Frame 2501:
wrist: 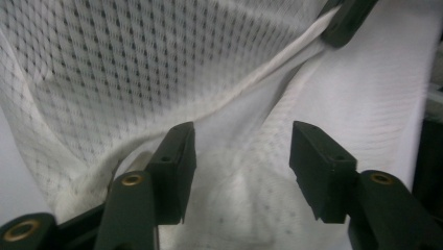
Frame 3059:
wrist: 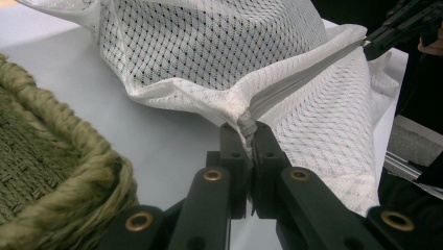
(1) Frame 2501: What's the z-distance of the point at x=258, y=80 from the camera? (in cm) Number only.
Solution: 16.0
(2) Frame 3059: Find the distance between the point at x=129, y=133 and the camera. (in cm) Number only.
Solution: 20.6
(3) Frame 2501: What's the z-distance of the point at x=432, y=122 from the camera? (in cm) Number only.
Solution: 25.5
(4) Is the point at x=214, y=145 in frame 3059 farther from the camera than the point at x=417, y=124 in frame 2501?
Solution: Yep.
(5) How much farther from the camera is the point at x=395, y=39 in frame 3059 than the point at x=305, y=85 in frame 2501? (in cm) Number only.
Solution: 10.8
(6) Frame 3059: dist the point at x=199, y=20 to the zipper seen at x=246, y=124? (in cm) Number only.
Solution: 13.5
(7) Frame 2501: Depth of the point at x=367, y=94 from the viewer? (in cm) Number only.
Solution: 16.7
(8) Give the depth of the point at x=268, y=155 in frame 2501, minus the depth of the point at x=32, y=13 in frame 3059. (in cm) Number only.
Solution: -17.0
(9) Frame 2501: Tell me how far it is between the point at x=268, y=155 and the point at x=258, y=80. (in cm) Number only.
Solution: 5.5
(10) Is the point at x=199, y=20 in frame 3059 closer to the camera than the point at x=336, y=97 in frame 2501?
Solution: Nope.
